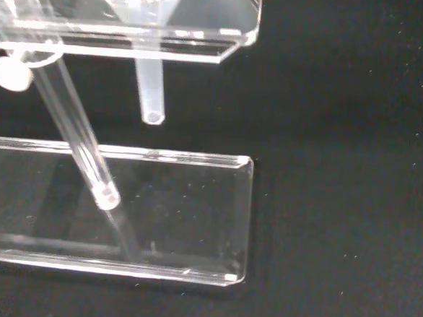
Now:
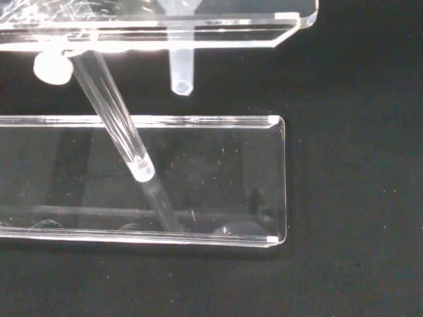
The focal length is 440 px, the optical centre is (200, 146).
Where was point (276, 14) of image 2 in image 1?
[220, 30]
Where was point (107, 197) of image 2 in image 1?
[67, 223]
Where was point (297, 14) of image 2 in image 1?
[239, 30]
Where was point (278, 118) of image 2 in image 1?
[247, 158]
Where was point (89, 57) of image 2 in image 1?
[53, 70]
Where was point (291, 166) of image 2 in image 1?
[256, 206]
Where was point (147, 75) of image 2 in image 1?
[125, 108]
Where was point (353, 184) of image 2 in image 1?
[316, 229]
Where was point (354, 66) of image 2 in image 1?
[326, 115]
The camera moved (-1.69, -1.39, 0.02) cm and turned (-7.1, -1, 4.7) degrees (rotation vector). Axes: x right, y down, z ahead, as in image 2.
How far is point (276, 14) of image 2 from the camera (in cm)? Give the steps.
Match in image 1: (220, 30)
Lens distortion: small
Corrected for the turn = (220, 30) rotated by (7.1, 1, -4.7) degrees = (216, -32)
Shift in x = 216 − 276 = -60 px
Pixels from centre = 216 − 200 = 16 px
Depth = (focal length × move right − pixels from centre × move ahead) ÷ shift = (440 × (-1.69) − 16 × 0.02) ÷ (-60) = (-743.6 − 0.32) ÷ (-60) = -743.92 ÷ (-60) = 12.4 cm
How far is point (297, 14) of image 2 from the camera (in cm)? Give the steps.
Match in image 1: (239, 30)
Lens distortion: small
Corrected for the turn = (239, 30) rotated by (7.1, 1, -4.7) degrees = (236, -34)
Shift in x = 236 − 297 = -61 px
Pixels from centre = 236 − 200 = 36 px
Depth = (focal length × move right − pixels from centre × move ahead) ÷ shift = (440 × (-1.69) − 36 × 0.02) ÷ (-61) = (-743.6 − 0.72) ÷ (-61) = -744.32 ÷ (-61) = 12.2 cm
